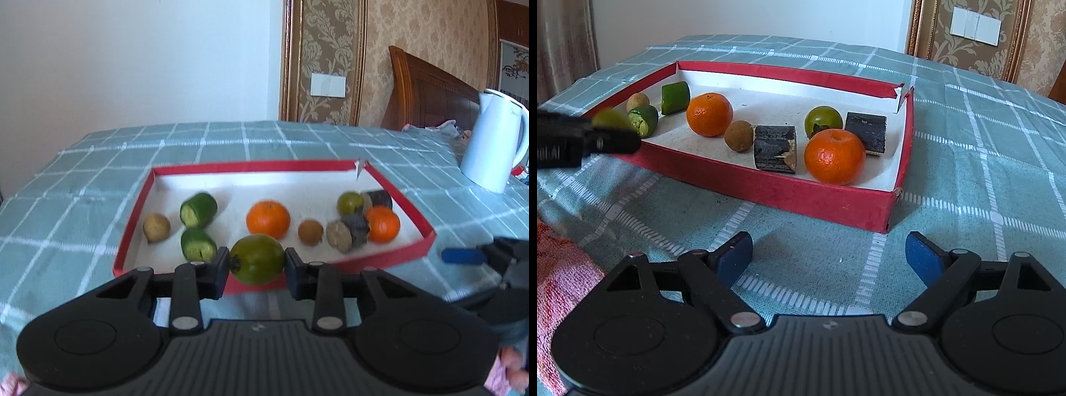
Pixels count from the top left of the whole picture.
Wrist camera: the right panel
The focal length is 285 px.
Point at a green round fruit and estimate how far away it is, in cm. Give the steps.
Location: (824, 119)
Edge pixels: (804, 126), (840, 114)
Size in pixels = √((840 - 804)² + (126 - 114)²) = 38 px
True size ≈ 3.2 cm
Depth = focal length × true size / size in pixels = 285 × 3.2 / 38 = 24.0 cm
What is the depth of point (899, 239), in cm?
17.1
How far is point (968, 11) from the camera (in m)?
0.68
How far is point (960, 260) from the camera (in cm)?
8.3
